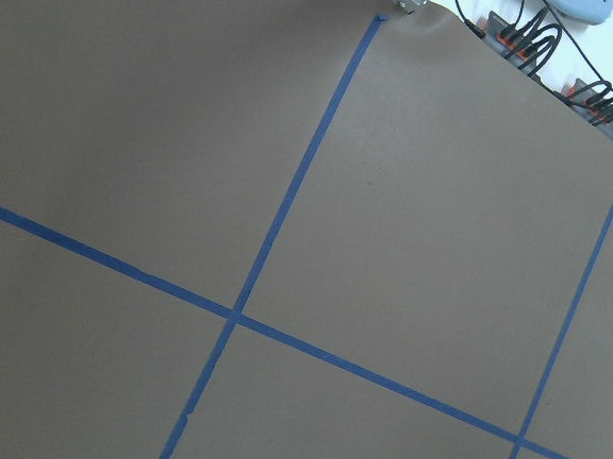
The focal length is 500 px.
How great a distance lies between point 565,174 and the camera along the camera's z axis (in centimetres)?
61.8

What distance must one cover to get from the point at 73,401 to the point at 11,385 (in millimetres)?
53

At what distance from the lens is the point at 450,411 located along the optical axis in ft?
1.875

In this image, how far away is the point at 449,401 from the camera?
1.872 feet

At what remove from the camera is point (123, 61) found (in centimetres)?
44.9

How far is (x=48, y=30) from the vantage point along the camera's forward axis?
1.403 feet

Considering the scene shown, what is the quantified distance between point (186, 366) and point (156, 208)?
0.152 meters

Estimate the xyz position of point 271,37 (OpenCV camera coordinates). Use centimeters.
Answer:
(-3.4, -19.1, 49.2)

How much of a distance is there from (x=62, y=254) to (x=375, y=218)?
1.008ft

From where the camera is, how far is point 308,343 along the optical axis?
0.512 m

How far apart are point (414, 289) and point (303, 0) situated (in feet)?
1.075

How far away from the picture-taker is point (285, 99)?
0.498 meters

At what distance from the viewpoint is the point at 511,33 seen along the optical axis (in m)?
0.669

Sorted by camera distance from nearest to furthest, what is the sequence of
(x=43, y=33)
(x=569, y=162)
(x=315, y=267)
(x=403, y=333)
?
(x=43, y=33), (x=315, y=267), (x=403, y=333), (x=569, y=162)

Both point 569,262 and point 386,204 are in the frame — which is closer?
point 386,204

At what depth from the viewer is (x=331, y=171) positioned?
51.7 centimetres

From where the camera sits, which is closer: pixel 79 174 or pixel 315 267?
pixel 79 174

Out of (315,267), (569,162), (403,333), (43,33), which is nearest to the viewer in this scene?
(43,33)

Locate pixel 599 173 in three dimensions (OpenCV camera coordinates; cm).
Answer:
(37.8, -7.2, 63.7)

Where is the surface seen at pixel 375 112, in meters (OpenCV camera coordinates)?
(0.074, -0.126, 0.531)

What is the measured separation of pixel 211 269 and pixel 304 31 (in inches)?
10.15

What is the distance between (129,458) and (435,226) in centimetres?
39.1

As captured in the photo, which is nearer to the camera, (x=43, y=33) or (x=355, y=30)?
(x=43, y=33)
